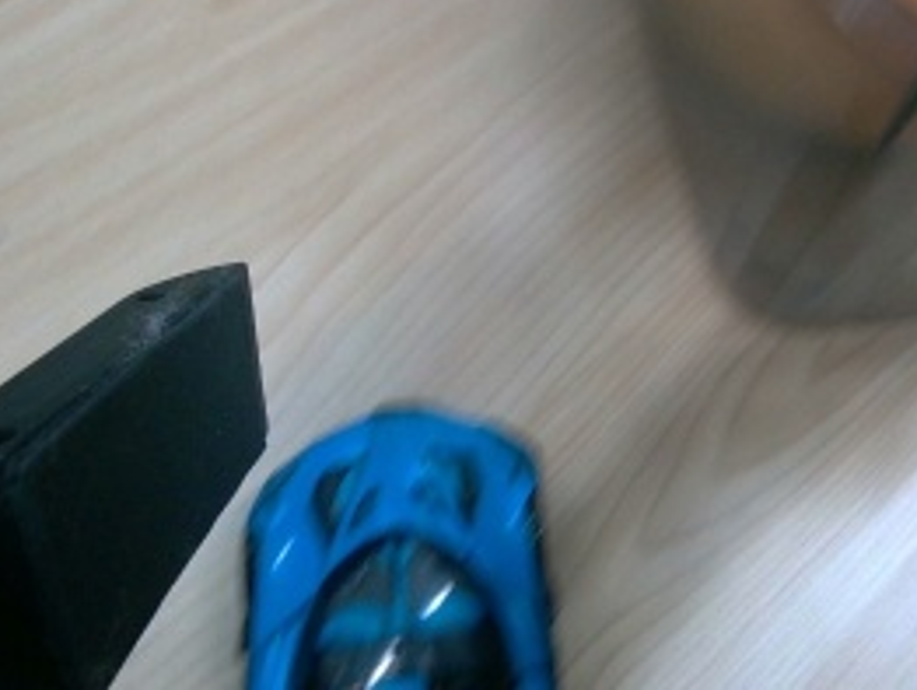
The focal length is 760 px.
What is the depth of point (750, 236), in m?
0.228
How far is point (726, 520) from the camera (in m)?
0.193
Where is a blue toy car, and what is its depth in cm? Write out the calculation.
Pixel: (397, 590)
Edge pixels: (246, 548), (540, 548)
Apparent size = 540 - 246 = 294 px
True size ~ 6.4 cm
Depth = focal length * true size / apparent size = 760 * 6.4 / 294 = 16.5 cm
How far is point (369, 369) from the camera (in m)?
0.207
